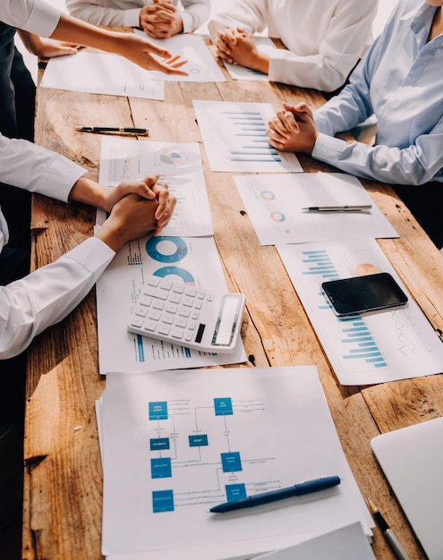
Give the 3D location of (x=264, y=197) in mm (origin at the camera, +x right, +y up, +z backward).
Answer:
(102, 196, -1098)

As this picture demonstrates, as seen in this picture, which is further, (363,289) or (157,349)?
(363,289)

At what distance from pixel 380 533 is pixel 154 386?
374 mm

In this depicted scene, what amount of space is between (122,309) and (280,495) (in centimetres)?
40

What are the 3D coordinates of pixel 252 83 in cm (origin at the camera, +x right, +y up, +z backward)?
(10, 63, -149)

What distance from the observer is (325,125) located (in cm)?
136

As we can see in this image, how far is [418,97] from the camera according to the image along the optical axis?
1305 millimetres

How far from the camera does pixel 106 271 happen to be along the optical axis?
88 centimetres

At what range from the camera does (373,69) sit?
1.49 metres

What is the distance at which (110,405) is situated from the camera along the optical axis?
0.68m

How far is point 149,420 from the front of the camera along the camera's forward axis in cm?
68

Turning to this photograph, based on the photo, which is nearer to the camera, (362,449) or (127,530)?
(127,530)

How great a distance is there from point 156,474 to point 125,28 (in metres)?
1.51

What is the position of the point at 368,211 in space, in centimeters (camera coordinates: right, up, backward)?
(36, 17, -112)

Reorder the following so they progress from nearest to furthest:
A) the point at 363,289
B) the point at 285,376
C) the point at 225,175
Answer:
the point at 285,376, the point at 363,289, the point at 225,175

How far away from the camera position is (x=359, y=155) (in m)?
1.22

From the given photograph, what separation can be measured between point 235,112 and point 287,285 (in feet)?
2.18

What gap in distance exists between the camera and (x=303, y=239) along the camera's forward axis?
1.01 metres

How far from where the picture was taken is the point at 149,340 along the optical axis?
777 millimetres

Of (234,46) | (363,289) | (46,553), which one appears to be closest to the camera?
(46,553)

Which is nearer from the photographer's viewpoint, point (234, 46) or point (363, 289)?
point (363, 289)

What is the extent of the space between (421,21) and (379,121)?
0.92 ft

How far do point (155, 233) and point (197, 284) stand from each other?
164 mm
